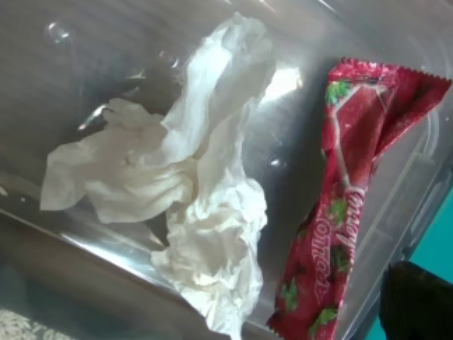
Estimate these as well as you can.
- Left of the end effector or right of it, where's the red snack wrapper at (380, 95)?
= right
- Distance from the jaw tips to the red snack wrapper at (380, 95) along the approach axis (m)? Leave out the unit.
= 0.128
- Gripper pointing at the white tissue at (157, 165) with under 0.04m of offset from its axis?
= Yes
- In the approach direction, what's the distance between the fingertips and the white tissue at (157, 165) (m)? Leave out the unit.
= 0.071
